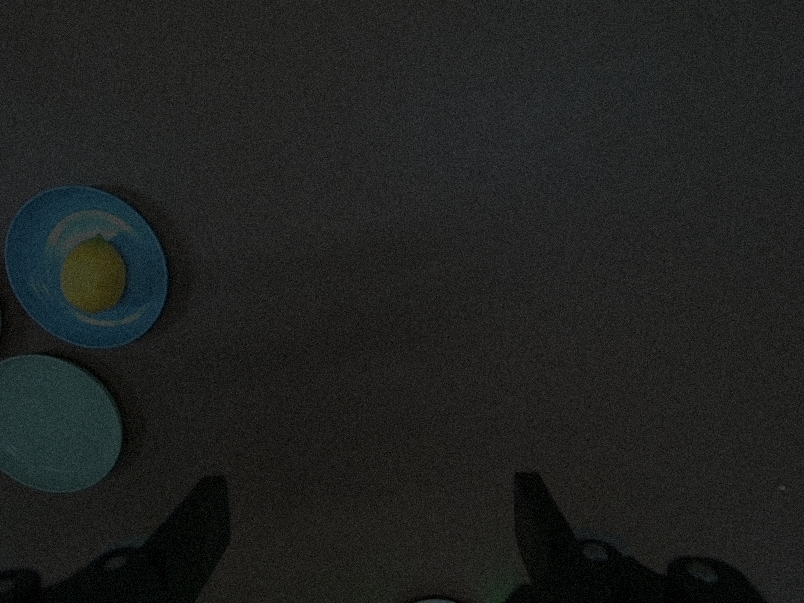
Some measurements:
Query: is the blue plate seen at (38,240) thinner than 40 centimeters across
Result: yes
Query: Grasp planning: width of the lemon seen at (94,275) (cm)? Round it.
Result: 8
